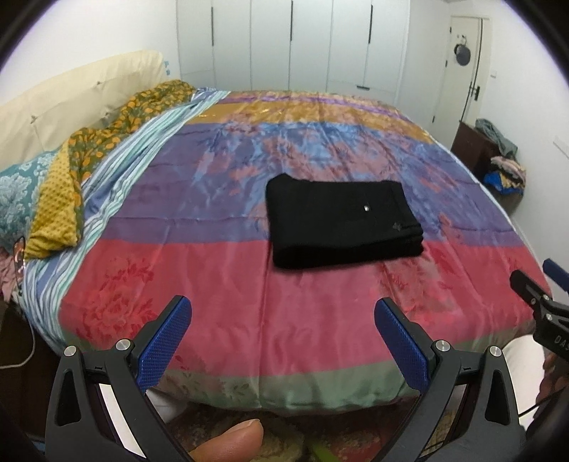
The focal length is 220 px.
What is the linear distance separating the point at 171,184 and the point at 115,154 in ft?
1.064

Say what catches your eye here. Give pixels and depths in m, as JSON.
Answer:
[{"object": "bed", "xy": [248, 320], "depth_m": 0.300}]

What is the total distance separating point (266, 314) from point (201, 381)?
13.9 centimetres

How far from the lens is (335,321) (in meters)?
0.297

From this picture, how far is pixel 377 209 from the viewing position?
416 mm

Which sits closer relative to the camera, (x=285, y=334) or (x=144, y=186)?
(x=285, y=334)

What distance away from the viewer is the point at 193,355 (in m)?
0.251

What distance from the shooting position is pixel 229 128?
31.58 inches

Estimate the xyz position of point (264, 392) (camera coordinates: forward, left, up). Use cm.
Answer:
(22.9, 2.0, -20.3)

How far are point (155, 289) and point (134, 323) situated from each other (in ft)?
0.242

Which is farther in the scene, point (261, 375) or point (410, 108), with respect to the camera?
point (410, 108)

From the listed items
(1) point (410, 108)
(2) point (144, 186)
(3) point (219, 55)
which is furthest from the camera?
(1) point (410, 108)

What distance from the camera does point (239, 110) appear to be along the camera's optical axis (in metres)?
0.984

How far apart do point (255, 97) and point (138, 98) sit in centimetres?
71.3

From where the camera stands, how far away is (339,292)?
0.334m

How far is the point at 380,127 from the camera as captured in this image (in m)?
0.870

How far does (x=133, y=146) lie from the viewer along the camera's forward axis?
2.077 ft

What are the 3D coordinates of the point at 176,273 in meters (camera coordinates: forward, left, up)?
(0.355, 0.184, -0.068)
